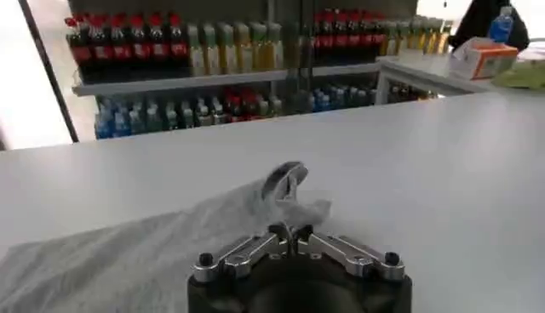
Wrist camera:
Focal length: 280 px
Determine the distance from the grey T-shirt near (x=128, y=254) to the spot at pixel (x=22, y=29). Report lengths in metres. Tell me briefly. roughly 1.834 m
I wonder if the spot at pixel (x=97, y=48) is further away from the camera than the grey T-shirt near (x=128, y=254). yes
Let me know the depth of the spot at pixel (x=22, y=29). Report lengths in metres. Tell me briefly. That's 1.458 m.
How much farther from the camera is the spot at pixel (x=532, y=87) than the spot at pixel (x=83, y=243)? Report lengths in metres. Tell me briefly. 0.513 m more distance.
I need the depth offset of the spot at pixel (x=162, y=18) relative to the spot at pixel (x=345, y=133), please. Report lengths in metres. Tell me briefly. 0.743 m farther.
distance camera the spot at pixel (x=422, y=31)
Report lengths in metres. Tell me briefly. It's roughly 1.477 m from the lens.
Estimate the distance that separates the spot at pixel (x=422, y=31) and the spot at pixel (x=97, y=48). Report lengths in metres. Tell me briefly. Roughly 1.544 m in a straight line.
